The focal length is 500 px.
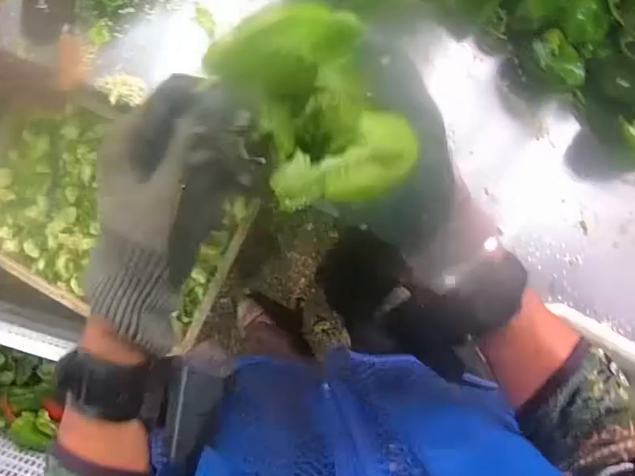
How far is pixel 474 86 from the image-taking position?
0.663 m

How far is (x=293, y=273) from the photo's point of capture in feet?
3.781

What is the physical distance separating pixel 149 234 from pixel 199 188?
3.2 centimetres

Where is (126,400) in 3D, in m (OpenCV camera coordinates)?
(-0.102, 0.089, 0.249)

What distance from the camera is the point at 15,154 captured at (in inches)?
33.01

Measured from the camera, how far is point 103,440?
24.7 cm

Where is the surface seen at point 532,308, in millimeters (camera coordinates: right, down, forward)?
(131, 42, 282)

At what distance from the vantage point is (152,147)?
225 millimetres

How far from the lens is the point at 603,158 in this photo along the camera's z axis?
702 mm

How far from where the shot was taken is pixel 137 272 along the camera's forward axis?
0.234m

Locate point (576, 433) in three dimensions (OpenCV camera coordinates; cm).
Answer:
(16.2, 11.9, 26.2)

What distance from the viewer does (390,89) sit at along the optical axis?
0.258 metres

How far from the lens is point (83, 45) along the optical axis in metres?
0.570

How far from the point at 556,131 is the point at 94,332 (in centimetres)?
68.9
